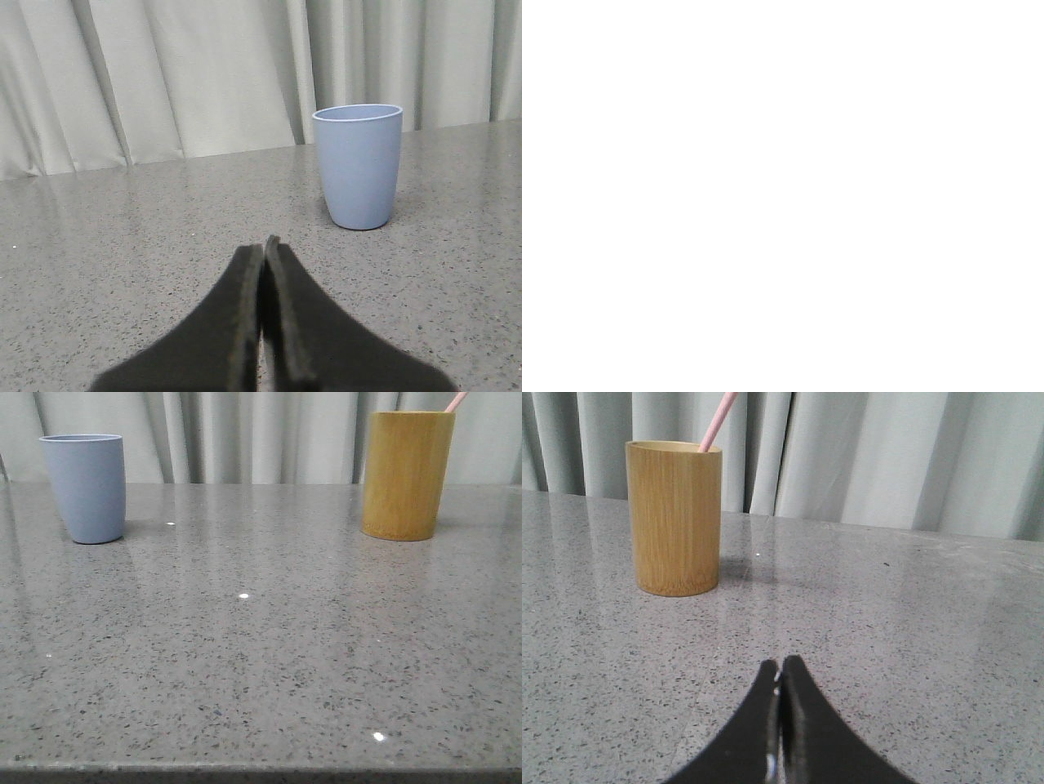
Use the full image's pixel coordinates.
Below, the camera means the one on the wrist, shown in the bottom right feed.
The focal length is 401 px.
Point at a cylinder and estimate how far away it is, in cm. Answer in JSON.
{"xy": [674, 518], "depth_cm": 33.4}
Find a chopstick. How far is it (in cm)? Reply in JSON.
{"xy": [719, 421], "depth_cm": 31.6}
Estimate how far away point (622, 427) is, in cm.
68.1
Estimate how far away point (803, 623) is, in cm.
34.2
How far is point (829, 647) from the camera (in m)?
0.311
